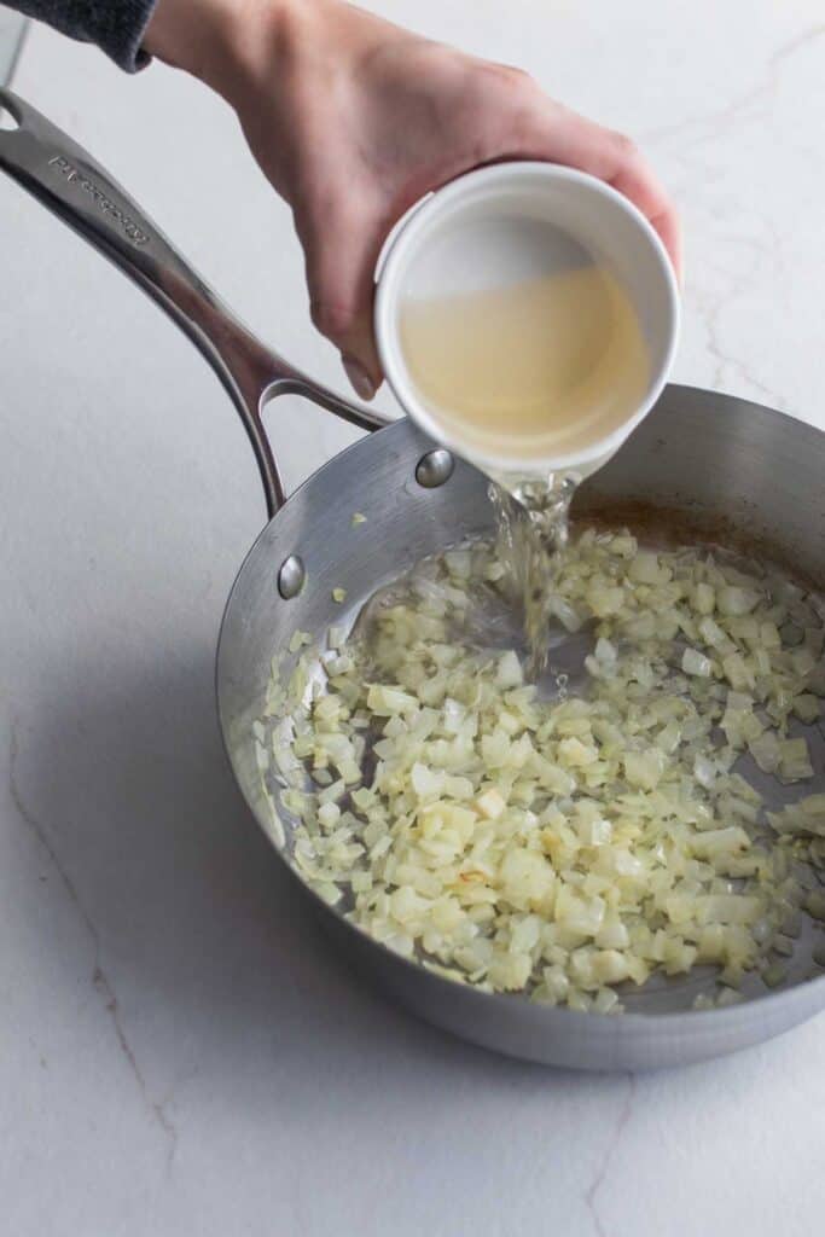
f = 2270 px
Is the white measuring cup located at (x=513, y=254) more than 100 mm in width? no
